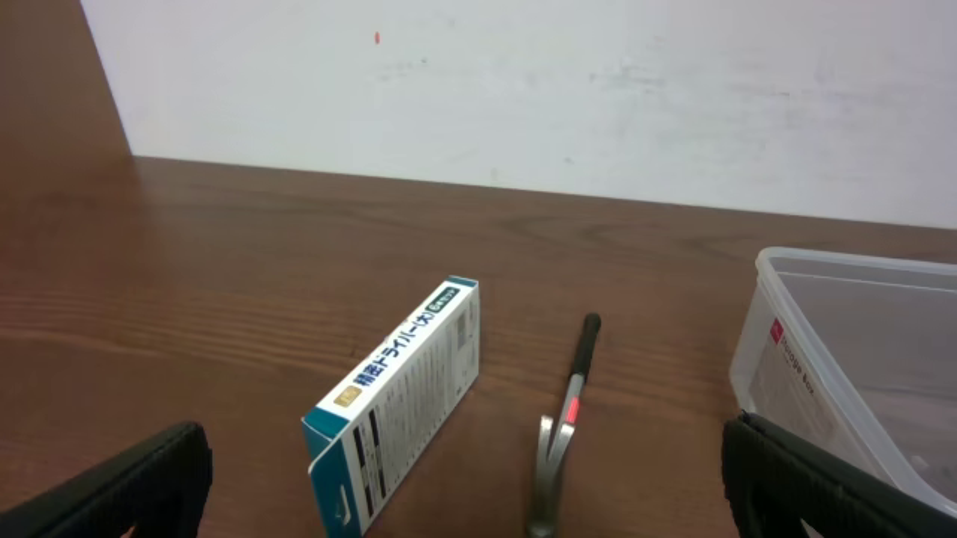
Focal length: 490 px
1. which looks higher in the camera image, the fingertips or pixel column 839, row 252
Pixel column 839, row 252.
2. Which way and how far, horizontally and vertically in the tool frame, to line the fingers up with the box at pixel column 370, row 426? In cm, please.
5.0 centimetres left, 9.1 centimetres down.
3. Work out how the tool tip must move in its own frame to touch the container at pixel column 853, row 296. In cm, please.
23.3 centimetres right, 7.5 centimetres down, 19.3 centimetres forward.
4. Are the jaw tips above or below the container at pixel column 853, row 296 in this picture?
Below.
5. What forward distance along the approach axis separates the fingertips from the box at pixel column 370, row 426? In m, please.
0.097 metres.
